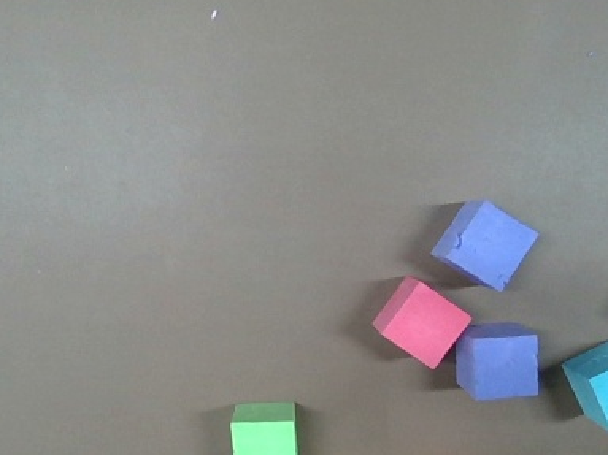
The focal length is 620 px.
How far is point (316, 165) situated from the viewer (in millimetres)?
613

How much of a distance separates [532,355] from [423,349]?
0.10m

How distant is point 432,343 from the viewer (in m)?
0.56

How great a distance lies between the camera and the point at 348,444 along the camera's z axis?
2.040ft

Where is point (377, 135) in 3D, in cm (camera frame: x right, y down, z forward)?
(7.0, -8.8, 61.4)

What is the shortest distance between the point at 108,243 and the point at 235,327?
0.15 m

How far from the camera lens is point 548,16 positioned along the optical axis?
61.6cm

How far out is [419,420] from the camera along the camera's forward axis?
2.046 feet

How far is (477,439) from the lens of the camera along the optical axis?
626 millimetres

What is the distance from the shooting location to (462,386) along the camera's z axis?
1.961ft

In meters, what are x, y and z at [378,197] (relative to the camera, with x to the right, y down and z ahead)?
(0.073, -0.029, 0.617)

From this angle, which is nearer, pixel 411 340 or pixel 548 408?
pixel 411 340

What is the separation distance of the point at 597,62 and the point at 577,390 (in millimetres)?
319

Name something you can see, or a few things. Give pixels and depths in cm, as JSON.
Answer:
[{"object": "green cube", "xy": [265, 441], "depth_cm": 56.1}]

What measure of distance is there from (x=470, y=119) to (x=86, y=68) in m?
0.38

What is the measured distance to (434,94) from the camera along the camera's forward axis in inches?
24.20
